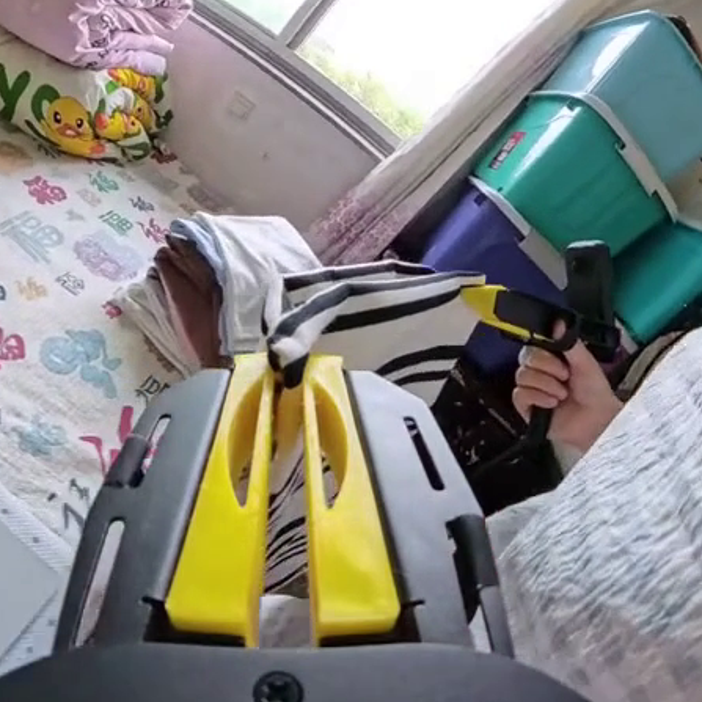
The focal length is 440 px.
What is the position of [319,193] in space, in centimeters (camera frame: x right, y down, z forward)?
(-10.3, -55.8, 151.2)

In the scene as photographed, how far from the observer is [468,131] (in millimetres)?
1282

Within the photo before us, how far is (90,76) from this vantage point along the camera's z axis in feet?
2.927

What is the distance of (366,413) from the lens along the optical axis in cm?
10.0

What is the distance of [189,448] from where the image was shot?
86 millimetres

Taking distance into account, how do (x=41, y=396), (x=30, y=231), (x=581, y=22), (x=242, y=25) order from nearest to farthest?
(x=41, y=396)
(x=30, y=231)
(x=581, y=22)
(x=242, y=25)

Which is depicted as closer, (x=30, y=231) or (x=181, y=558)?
(x=181, y=558)

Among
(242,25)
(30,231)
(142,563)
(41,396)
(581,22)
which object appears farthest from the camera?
(242,25)

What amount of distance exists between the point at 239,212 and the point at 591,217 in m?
1.147

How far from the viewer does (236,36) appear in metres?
1.362

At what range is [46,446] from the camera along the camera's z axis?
1.828 feet

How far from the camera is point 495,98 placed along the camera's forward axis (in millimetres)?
1223

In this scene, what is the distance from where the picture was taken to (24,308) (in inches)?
26.15

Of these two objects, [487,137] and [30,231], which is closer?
[30,231]

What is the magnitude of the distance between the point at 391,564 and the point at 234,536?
2.7cm

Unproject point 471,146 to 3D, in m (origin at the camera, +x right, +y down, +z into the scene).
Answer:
(0.392, -0.631, 1.282)

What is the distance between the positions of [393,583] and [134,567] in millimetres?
43

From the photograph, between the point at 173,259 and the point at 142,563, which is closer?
the point at 142,563

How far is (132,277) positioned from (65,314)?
0.232m

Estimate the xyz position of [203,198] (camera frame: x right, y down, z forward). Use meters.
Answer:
(-0.505, -0.535, 1.426)

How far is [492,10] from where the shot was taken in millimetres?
1305

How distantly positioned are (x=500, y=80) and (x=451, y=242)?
59.5cm

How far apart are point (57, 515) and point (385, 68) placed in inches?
67.37
